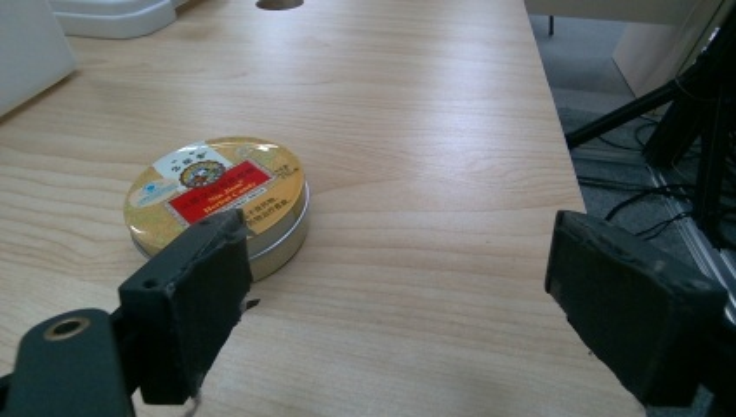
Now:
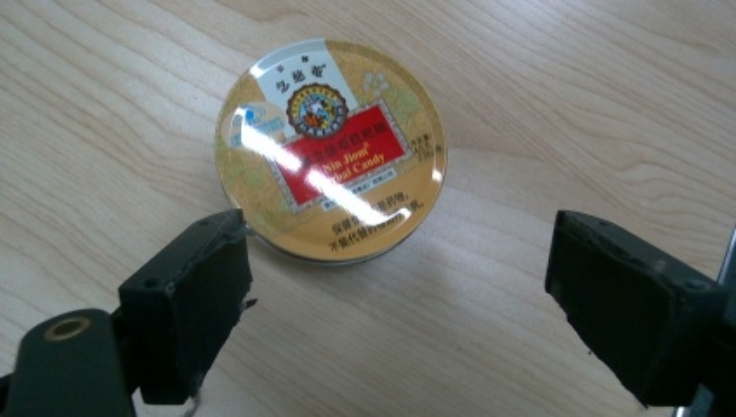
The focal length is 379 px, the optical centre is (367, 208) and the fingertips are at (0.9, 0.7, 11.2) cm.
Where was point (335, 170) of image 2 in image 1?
[219, 199]
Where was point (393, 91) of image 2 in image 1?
[256, 151]
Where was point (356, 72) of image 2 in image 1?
[229, 150]
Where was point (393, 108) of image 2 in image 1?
[258, 159]
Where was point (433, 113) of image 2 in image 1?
[287, 153]
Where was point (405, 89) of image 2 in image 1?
[265, 148]
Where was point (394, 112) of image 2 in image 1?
[259, 160]
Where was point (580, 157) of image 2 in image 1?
[430, 169]
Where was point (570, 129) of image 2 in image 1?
[415, 157]
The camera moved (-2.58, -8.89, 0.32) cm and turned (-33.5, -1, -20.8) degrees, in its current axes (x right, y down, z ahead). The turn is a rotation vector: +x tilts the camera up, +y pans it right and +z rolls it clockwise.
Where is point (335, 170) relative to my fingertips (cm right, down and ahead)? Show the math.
In image 1: (219, 199)
Lens distortion: small
Corrected for the turn = (219, 199) rotated by (33.5, 1, 20.8) degrees = (252, -122)
Parallax in y = -122 − 170 = -292 px
Pixels from centre = -122 − 208 = -330 px
Depth = (focal length × move down − pixels from centre × move ahead) ÷ parallax = (379 × (-8.89) − (-330) × 0.32) ÷ (-292) = (-3369.31 − (-105.6)) ÷ (-292) = -3263.71 ÷ (-292) = 11.2 cm
Right of the camera = (x − centre x) × depth ÷ focal length = (335 − 367) × 11.2 ÷ 379 = -0.9 cm
Down from the camera = (y − centre y) × depth ÷ focal length = (170 − 208) × 11.2 ÷ 379 = -1.1 cm
From the fingertips = (right, down, depth) − fingertips = (-0.9, -1.1, 11.2) − (0.9, 0.7, 11.2) = (-1.8, -1.8, 0.0) cm
If I closed now, would that point be between the fingertips? maybe
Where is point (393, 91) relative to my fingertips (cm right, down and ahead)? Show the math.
In image 1: (256, 151)
Lens distortion: small
Corrected for the turn = (256, 151) rotated by (33.5, 1, 20.8) degrees = (312, -183)
Parallax in y = -183 − 91 = -274 px
Pixels from centre = -183 − 208 = -391 px
Depth = (focal length × move down − pixels from centre × move ahead) ÷ parallax = (379 × (-8.89) − (-391) × 0.32) ÷ (-274) = (-3369.31 − (-125.12)) ÷ (-274) = -3244.19 ÷ (-274) = 11.8 cm
Right of the camera = (x − centre x) × depth ÷ focal length = (393 − 367) × 11.8 ÷ 379 = 0.8 cm
Down from the camera = (y − centre y) × depth ÷ focal length = (91 − 208) × 11.8 ÷ 379 = -3.6 cm
From the fingertips = (right, down, depth) − fingertips = (0.8, -3.6, 11.8) − (0.9, 0.7, 11.2) = (-0.1, -4.3, 0.6) cm
If I closed now, would that point be between the fingertips? no
